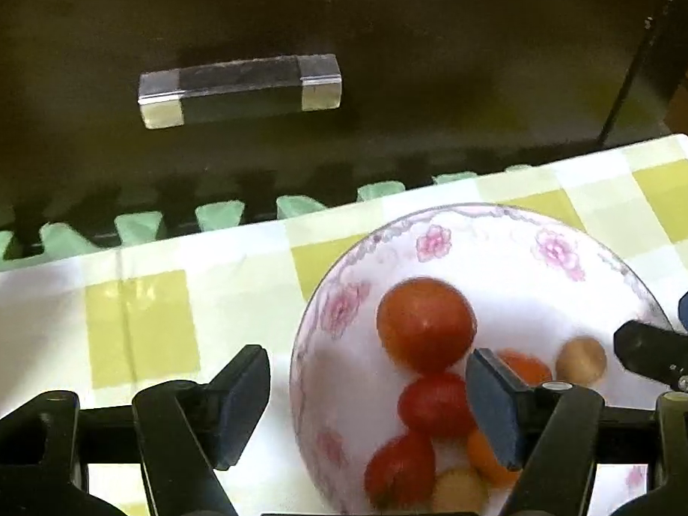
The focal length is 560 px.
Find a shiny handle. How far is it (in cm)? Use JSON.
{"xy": [239, 92], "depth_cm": 23.3}
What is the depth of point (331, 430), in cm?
22.0
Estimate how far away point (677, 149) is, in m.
0.35
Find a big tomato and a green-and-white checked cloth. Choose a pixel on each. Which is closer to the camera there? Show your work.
Big tomato: pixel (425, 323), depth ≈ 22.6 cm
Green-and-white checked cloth: pixel (141, 323), depth ≈ 25.7 cm
Depths: 22.6 < 25.7
Closer to the camera: big tomato
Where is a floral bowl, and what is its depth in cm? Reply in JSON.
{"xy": [561, 249], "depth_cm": 27.7}
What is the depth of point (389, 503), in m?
0.20
